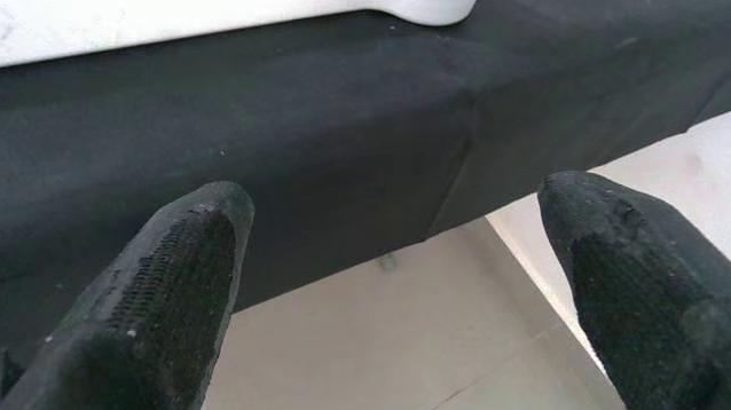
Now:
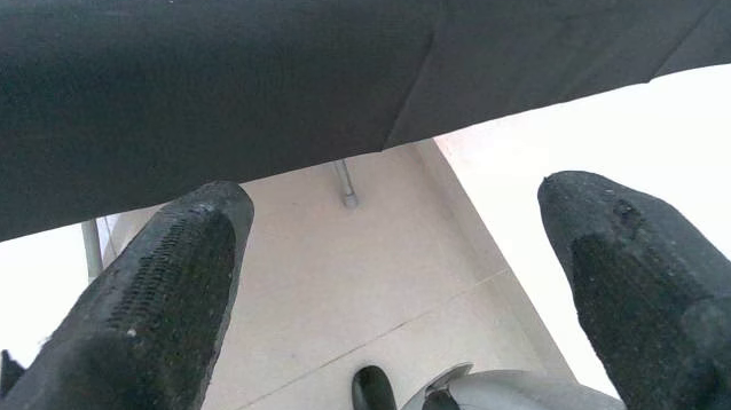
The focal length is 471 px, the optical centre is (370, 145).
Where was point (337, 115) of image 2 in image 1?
[383, 221]
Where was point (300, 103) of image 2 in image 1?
[347, 218]
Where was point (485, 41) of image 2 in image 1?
[522, 131]
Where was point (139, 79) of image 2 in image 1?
hidden
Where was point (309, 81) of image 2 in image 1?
[355, 198]
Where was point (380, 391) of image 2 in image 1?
out of view
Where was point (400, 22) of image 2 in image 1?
[438, 131]
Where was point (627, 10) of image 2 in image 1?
[659, 77]
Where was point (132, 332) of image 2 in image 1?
on the gripper
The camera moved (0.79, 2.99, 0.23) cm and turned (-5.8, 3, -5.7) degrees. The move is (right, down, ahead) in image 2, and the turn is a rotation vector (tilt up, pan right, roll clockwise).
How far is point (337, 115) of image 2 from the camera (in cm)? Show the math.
Same point in image 1: (383, 221)
Lens distortion: small
Without the rotation = (383, 221) rotated by (5.8, -3, 5.7) degrees = (353, 172)
Disparity in y = 172 - 115 = 57 px
Pixels from centre = 172 - 145 = 27 px
Depth = (focal length * move down - pixels from centre * move ahead) / disparity = (471 * 2.99 - 27 * 0.23) / 57 = (1408.29 - 6.21) / 57 = 1402.08 / 57 = 24.6 cm
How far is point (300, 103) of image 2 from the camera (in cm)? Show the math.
Same point in image 1: (347, 218)
Lens distortion: small
Without the rotation = (347, 218) rotated by (5.8, -3, 5.7) degrees = (318, 166)
Disparity in y = 166 - 103 = 63 px
Pixels from centre = 166 - 145 = 21 px
Depth = (focal length * move down - pixels from centre * move ahead) / disparity = (471 * 2.99 - 21 * 0.23) / 63 = (1408.29 - 4.83) / 63 = 1403.46 / 63 = 22.3 cm
